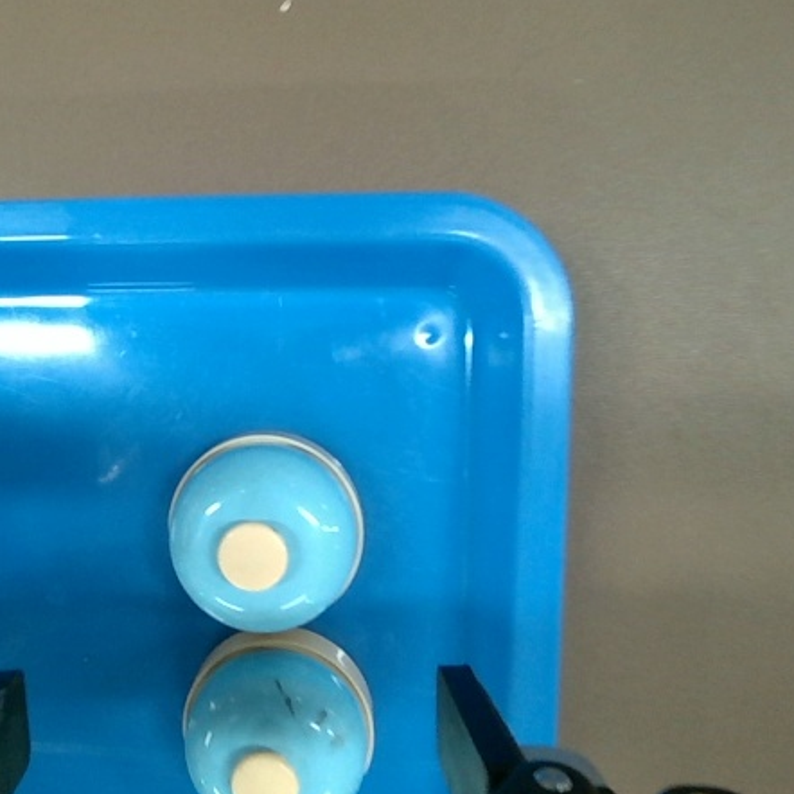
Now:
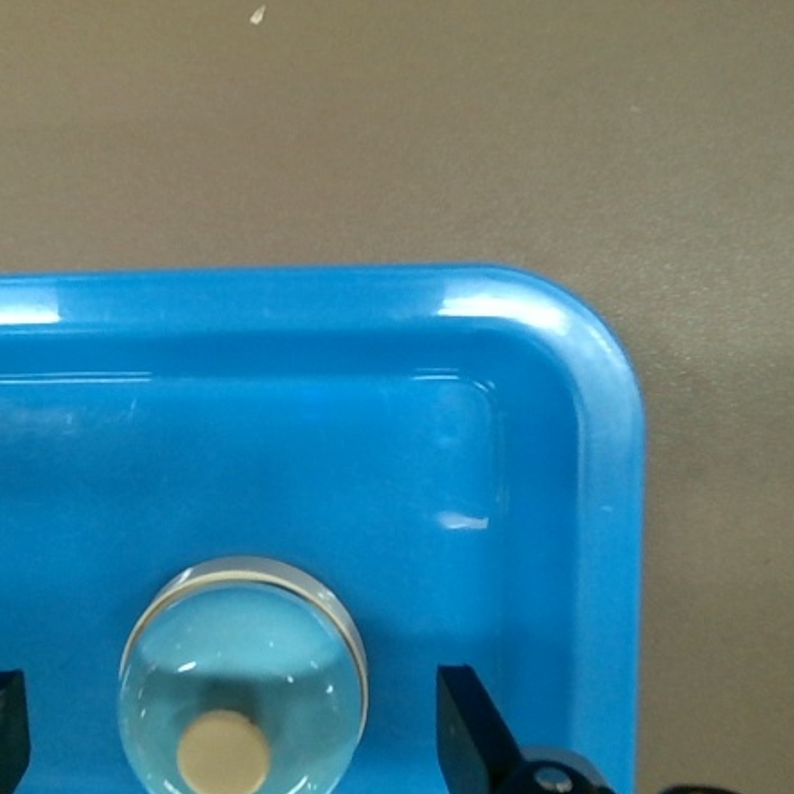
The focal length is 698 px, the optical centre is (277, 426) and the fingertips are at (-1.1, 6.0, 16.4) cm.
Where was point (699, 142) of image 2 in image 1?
[628, 107]
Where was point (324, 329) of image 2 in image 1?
[328, 242]
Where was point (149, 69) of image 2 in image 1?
[199, 46]
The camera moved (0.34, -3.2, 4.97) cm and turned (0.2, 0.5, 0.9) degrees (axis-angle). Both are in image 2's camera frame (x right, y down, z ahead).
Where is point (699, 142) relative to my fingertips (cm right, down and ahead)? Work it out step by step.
Same point in image 1: (628, 107)
Lens distortion: small
With the camera's turn undone = (628, 107) rotated by (-0.2, -0.5, -0.9) degrees = (615, 106)
Parallax in x = 615 - 699 = -84 px
Pixels from centre = 615 - 277 = 338 px
Depth = (focal length * move right - pixels from centre * move ahead) / parallax = (698 * 0.34 - 338 * 4.97) / (-84) = (237.32 - 1679.86) / (-84) = -1442.54 / (-84) = 17.2 cm
Right of the camera ~ 10.6 cm
Down from the camera ~ -7.1 cm
Offset = (right, down, depth) - fingertips = (10.6, -7.1, 17.2) - (-1.1, 6.0, 16.4) = (11.7, -13.1, 0.8) cm
If I closed now, would that point be between the fingertips? no
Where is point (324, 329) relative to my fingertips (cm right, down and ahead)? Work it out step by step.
Same point in image 1: (328, 242)
Lens distortion: small
With the camera's turn undone = (328, 242) rotated by (-0.2, -0.5, -0.9) degrees = (319, 244)
Parallax in y = 244 - 329 = -85 px
Pixels from centre = 244 - 426 = -182 px
Depth = (focal length * move down - pixels from centre * move ahead) / parallax = (698 * (-3.2) - (-182) * 4.97) / (-85) = (-2233.6 - (-904.54)) / (-85) = -1329.06 / (-85) = 15.6 cm
Right of the camera = (x - centre x) * depth / focal length = (324 - 277) * 15.6 / 698 = 1.1 cm
Down from the camera = (y - centre y) * depth / focal length = (329 - 426) * 15.6 / 698 = -2.2 cm
Offset = (right, down, depth) - fingertips = (1.1, -2.2, 15.6) - (-1.1, 6.0, 16.4) = (2.2, -8.2, -0.8) cm
If I closed now, would that point be between the fingertips? no
